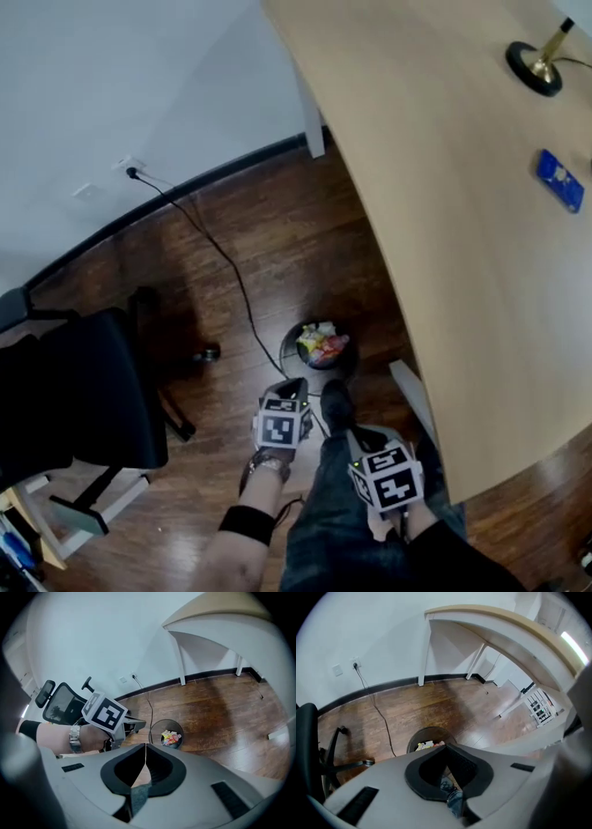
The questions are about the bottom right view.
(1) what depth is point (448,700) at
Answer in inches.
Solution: 34.6
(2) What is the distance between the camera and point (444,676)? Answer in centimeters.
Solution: 104.4
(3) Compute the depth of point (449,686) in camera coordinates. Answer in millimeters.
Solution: 1047
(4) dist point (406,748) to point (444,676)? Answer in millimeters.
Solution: 1014
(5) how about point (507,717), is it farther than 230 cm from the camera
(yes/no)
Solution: No.
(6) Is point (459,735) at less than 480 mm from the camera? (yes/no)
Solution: No.
